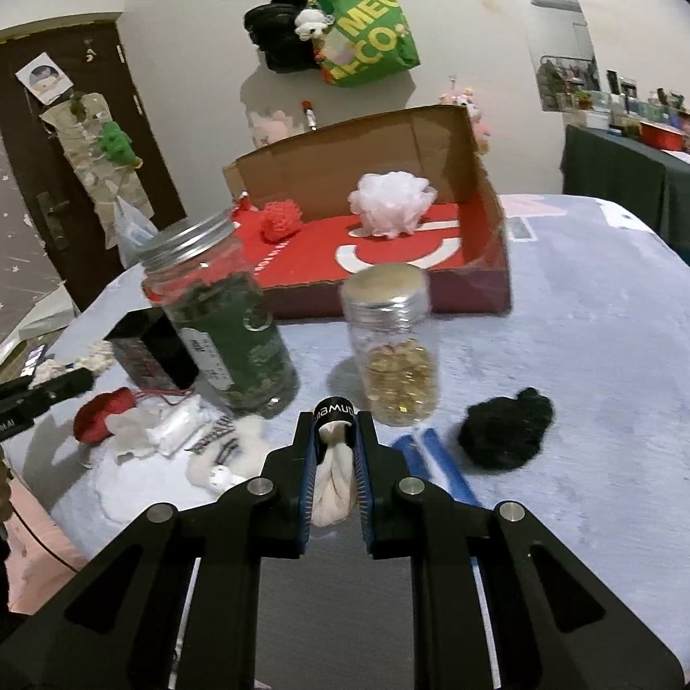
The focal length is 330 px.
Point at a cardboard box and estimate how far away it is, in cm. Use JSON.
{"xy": [312, 169], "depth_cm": 43.2}
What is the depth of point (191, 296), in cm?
15.3
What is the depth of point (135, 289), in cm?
51.8
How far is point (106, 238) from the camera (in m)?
1.106
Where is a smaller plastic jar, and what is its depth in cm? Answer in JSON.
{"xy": [386, 303], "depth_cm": 13.2}
